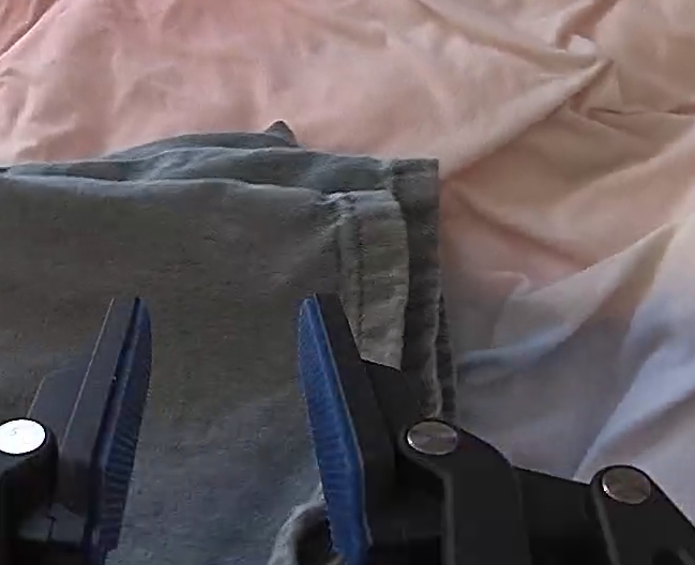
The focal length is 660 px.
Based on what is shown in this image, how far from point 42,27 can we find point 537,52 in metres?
0.320

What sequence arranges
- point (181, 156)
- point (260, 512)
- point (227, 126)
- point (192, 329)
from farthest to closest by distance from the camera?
1. point (227, 126)
2. point (181, 156)
3. point (192, 329)
4. point (260, 512)

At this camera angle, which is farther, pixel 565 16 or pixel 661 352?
pixel 565 16

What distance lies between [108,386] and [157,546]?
104 millimetres

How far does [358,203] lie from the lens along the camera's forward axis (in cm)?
21.6

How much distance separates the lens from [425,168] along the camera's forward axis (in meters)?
0.234

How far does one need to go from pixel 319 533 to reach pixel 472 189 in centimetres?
14.9

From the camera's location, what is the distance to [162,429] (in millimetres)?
191

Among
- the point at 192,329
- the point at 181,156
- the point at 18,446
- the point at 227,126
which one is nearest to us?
the point at 18,446

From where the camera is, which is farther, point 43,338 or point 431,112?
point 431,112

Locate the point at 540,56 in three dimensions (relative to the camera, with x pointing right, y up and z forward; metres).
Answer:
(0.086, 0.092, 0.263)

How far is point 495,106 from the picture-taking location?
26.3cm

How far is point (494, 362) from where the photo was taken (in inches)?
8.79

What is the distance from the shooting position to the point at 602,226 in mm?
239

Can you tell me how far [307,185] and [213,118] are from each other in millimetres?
106

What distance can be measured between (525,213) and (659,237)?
0.181 feet

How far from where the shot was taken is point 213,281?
0.684 ft

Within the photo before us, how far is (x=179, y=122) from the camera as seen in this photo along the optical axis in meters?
0.316

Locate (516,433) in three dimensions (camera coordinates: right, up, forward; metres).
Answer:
(0.057, -0.052, 0.212)

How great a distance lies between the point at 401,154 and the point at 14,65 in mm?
270

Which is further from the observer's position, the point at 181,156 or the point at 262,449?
the point at 181,156

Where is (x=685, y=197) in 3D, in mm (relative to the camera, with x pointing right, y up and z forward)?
(132, 26, 229)

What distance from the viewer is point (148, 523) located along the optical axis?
0.176 meters
